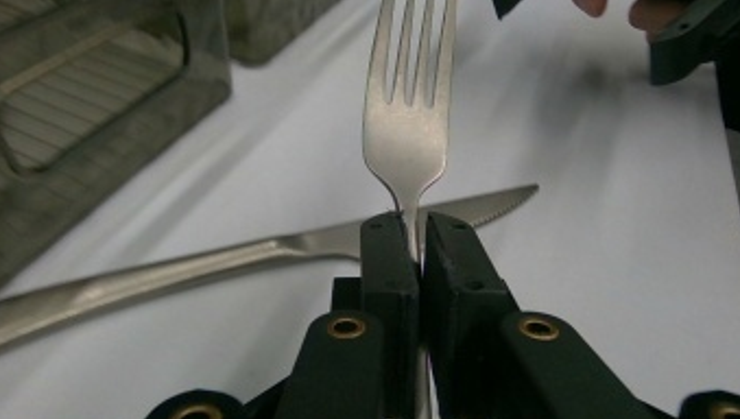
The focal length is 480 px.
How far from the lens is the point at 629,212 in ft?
0.743

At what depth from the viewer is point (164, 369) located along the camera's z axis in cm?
14.9

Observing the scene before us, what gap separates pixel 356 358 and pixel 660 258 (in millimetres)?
195

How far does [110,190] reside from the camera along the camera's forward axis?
0.189 metres

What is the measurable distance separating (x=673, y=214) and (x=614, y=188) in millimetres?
29

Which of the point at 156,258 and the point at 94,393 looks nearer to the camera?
the point at 94,393

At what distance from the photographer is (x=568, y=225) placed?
21.5cm

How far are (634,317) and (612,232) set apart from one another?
45mm

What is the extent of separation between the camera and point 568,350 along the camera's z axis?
0.210 ft

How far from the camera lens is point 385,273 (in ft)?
0.270

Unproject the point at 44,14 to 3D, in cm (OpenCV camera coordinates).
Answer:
(-9.4, -5.6, 13.8)

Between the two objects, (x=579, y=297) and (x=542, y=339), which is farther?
(x=579, y=297)

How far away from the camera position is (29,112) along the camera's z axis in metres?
0.145

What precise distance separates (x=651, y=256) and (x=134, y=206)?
222mm

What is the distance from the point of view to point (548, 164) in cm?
24.4

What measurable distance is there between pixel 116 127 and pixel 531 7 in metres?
0.317

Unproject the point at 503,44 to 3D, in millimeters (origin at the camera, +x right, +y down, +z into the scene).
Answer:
(90, -112, 323)

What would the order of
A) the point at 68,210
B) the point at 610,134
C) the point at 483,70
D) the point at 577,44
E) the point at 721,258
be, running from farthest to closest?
the point at 577,44, the point at 483,70, the point at 610,134, the point at 721,258, the point at 68,210

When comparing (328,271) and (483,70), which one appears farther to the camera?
(483,70)

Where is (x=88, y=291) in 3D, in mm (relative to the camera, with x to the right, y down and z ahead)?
(-95, 28, 159)

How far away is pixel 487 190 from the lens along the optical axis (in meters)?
0.225

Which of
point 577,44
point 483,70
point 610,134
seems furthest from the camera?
point 577,44

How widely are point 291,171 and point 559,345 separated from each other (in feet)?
0.551
